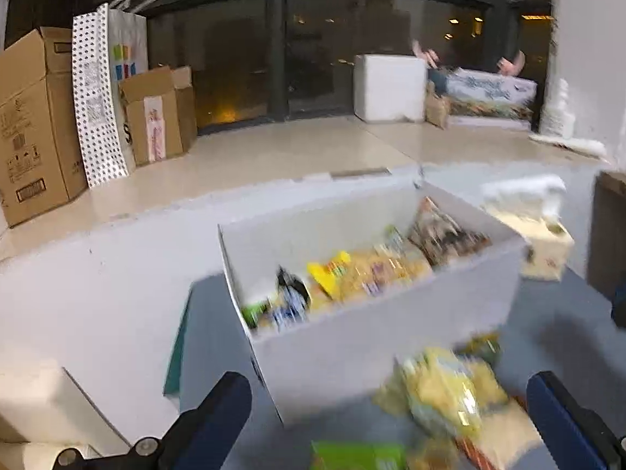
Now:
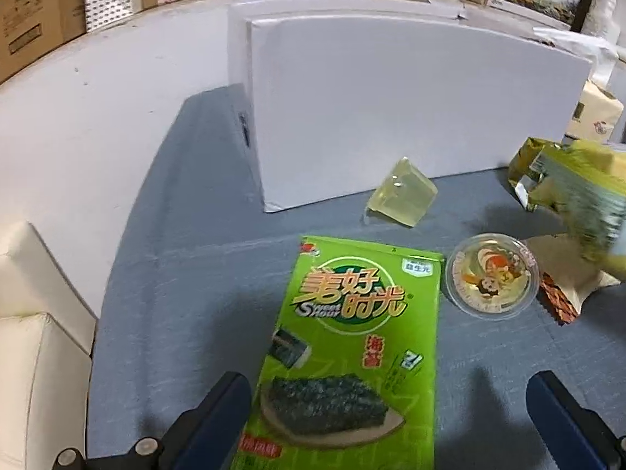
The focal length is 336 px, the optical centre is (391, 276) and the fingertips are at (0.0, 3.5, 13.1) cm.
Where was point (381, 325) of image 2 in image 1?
out of view
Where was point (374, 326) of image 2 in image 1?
out of view
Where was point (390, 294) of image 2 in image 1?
out of view
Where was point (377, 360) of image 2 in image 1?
out of view
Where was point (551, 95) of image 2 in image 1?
[489, 290]
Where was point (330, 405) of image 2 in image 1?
out of view
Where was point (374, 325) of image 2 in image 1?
out of view
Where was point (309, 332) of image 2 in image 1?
out of view
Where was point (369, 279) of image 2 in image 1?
out of view
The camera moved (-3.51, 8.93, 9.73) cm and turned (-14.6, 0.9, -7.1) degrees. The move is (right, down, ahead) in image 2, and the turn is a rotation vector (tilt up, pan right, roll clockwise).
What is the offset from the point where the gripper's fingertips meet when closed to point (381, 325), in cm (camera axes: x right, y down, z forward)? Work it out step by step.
In image 1: out of view, so can't triangulate
Depth by eye ≈ 14.6 cm
Right of the camera = (x − centre x) × depth ÷ focal length = (381 − 391) × 14.6 ÷ 336 = -0.4 cm
Down from the camera = (y − centre y) × depth ÷ focal length = (325 − 276) × 14.6 ÷ 336 = 2.1 cm
Offset = (right, down, depth) − fingertips = (-0.4, 2.1, 14.6) − (0.0, 3.5, 13.1) = (-0.4, -1.4, 1.5) cm
Would closing now pinch that exact spot? no
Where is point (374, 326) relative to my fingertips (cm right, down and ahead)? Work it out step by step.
In image 1: out of view, so can't triangulate
Depth by eye ≈ 14.5 cm
Right of the camera = (x − centre x) × depth ÷ focal length = (374 − 391) × 14.5 ÷ 336 = -0.7 cm
Down from the camera = (y − centre y) × depth ÷ focal length = (326 − 276) × 14.5 ÷ 336 = 2.2 cm
Offset = (right, down, depth) − fingertips = (-0.7, 2.2, 14.5) − (0.0, 3.5, 13.1) = (-0.7, -1.3, 1.4) cm
Would closing now pinch that exact spot? no
